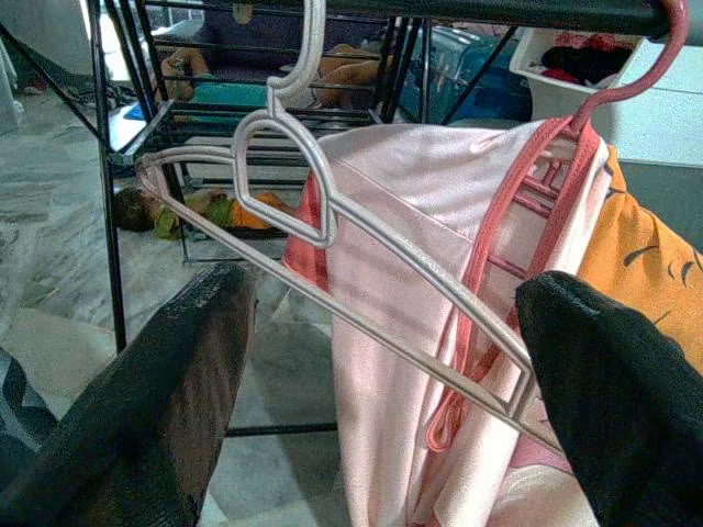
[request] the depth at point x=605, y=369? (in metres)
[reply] 0.071
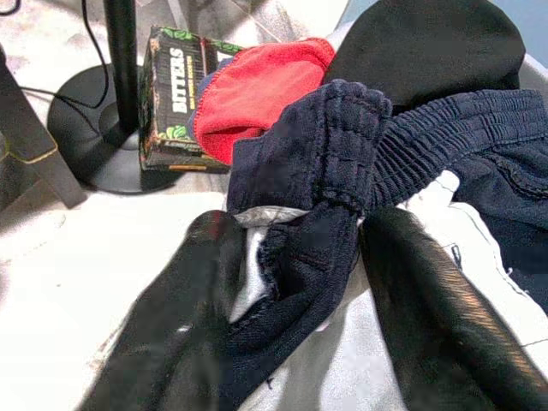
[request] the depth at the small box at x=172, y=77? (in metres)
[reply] 0.627
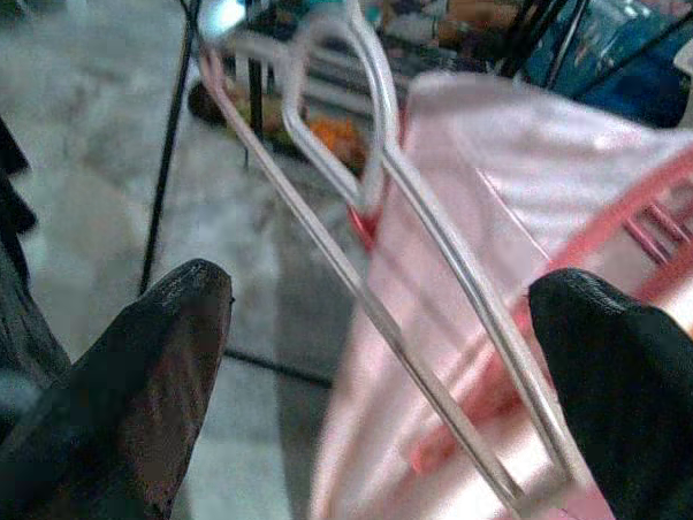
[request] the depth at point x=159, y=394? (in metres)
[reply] 0.066
